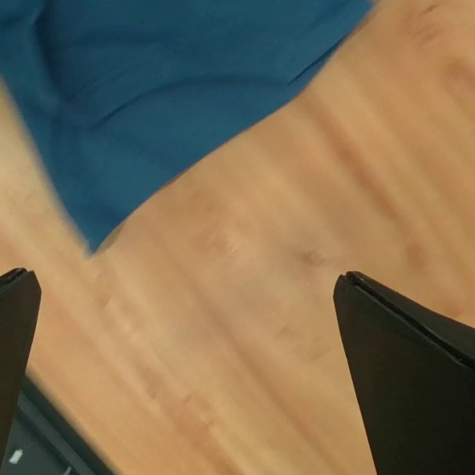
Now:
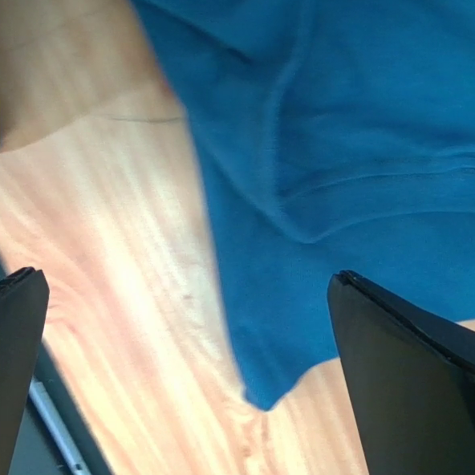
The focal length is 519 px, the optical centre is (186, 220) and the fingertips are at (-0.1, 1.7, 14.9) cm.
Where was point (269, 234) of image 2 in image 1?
[66, 130]
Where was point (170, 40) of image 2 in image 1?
out of view
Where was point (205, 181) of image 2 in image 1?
[21, 110]
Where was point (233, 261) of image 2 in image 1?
[51, 157]
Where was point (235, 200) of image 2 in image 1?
[38, 112]
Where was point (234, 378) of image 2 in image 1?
[81, 242]
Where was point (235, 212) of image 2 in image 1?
[41, 120]
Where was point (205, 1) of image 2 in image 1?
out of view
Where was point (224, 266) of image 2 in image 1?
[49, 163]
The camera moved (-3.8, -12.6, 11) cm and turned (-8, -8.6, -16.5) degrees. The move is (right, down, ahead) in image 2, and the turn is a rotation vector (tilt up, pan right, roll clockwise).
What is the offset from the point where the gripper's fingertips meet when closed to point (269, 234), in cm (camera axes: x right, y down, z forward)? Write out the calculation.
Match in image 1: (66, 130)
Lens distortion: small
Corrected for the turn = (66, 130) rotated by (8, 8.6, 16.5) degrees = (183, 36)
Disparity in y = 36 - 234 = -198 px
Pixels from centre = 36 - 220 = -184 px
Depth = (focal length · move down - pixels from centre · move ahead) / disparity = (519 · (-12.6) - (-184) · 11) / (-198) = (-6539.4 - (-2024)) / (-198) = -4515.4 / (-198) = 22.8 cm
Right of the camera = (x - centre x) · depth / focal length = (269 - 186) · 22.8 / 519 = 3.6 cm
Down from the camera = (y - centre y) · depth / focal length = (234 - 220) · 22.8 / 519 = 0.6 cm
Offset = (right, down, depth) - fingertips = (3.6, 0.6, 22.8) - (-0.1, 1.7, 14.9) = (3.7, -1.1, 7.9) cm
Between the fingers? no
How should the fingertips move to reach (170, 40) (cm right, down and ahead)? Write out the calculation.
Match in image 1: out of view, so can't triangulate
Estimated depth ≈ 20.5 cm
Right of the camera = (x - centre x) · depth / focal length = (170 - 186) · 20.5 / 519 = -0.6 cm
Down from the camera = (y - centre y) · depth / focal length = (40 - 220) · 20.5 / 519 = -7.1 cm
Offset = (right, down, depth) - fingertips = (-0.6, -7.1, 20.5) - (-0.1, 1.7, 14.9) = (-0.5, -8.8, 5.6) cm
Between the fingers? no
